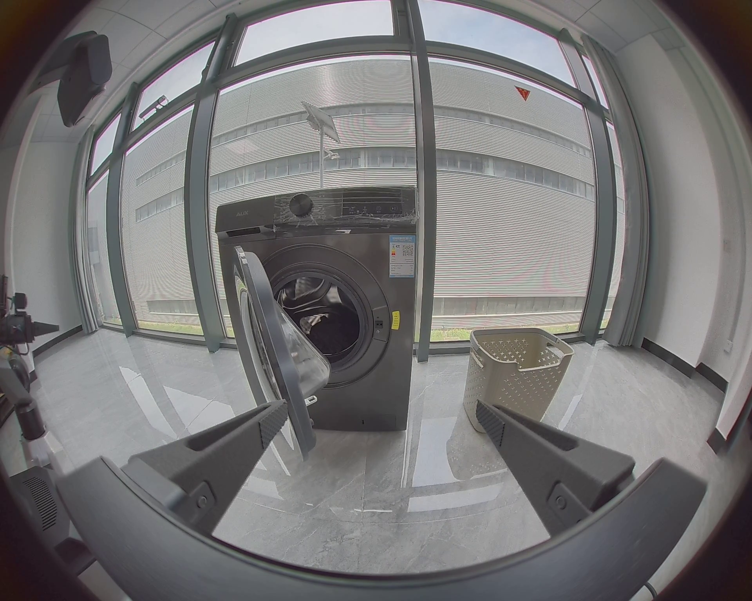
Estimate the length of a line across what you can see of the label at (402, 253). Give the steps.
Physical size ≈ 10.8 cm
Edges: (402, 234), (402, 277)
Size in the image = 277 − 234 = 43 px
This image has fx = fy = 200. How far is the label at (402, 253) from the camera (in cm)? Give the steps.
Distance = focal length × physical size ÷ size in the image = 200 × 10.8 ÷ 43 = 50.2 cm
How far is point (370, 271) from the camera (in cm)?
52.3
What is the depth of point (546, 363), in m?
0.691
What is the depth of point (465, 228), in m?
1.070
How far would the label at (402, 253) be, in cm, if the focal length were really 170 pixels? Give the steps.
Distance = focal length × physical size ÷ size in the image = 170 × 10.8 ÷ 43 = 42.7 cm
